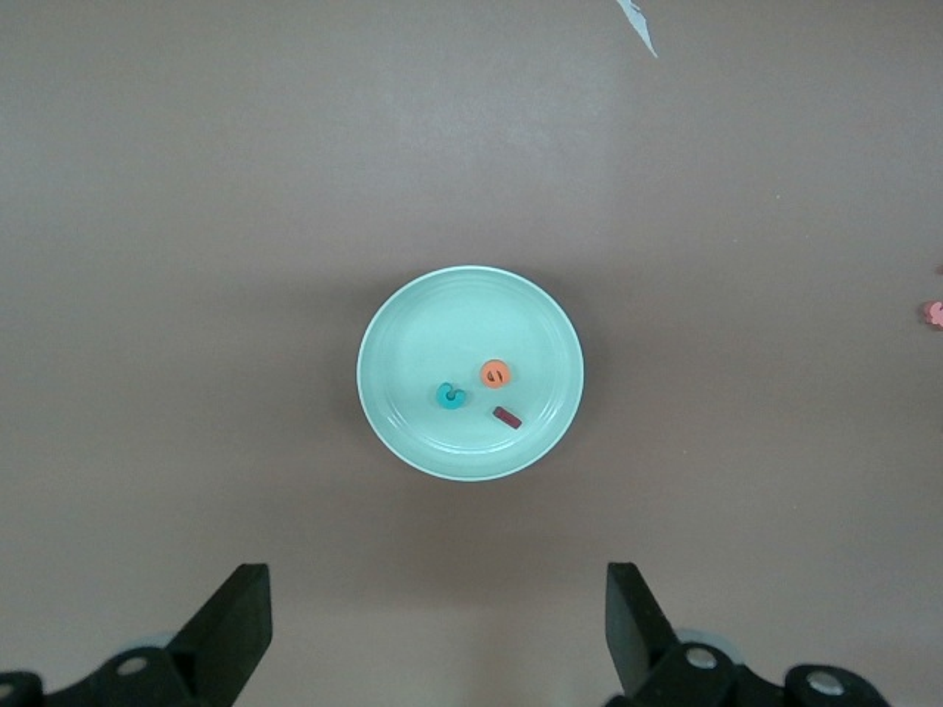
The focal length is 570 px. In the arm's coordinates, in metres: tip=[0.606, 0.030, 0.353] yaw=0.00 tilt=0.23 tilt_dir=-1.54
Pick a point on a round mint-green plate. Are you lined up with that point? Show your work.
Round mint-green plate: at (453, 320)
Where the gripper would land: (459, 306)
Offset right in the picture ≈ -0.006 m
Offset up in the picture ≈ -0.012 m
Picture right, in the arm's axes = (cos(yaw), sin(yaw)) = (cos(0.00), sin(0.00)) = (1.000, 0.000)
Picture up, in the arm's axes = (-sin(yaw), cos(yaw)) = (0.000, 1.000)
Move = offset right × picture right + offset up × picture up = -0.006 × (1.000, 0.000) + (-0.012) × (0.000, 1.000) = (-0.006, -0.012) m
Goal = tip + move = (0.606, 0.030) + (-0.006, -0.012) = (0.600, 0.018) m
Distance to move = √((-0.006)² + (-0.012)²) = 0.013 m
Lined up (within 0.02 m)? 0.013 < 0.02, so yes
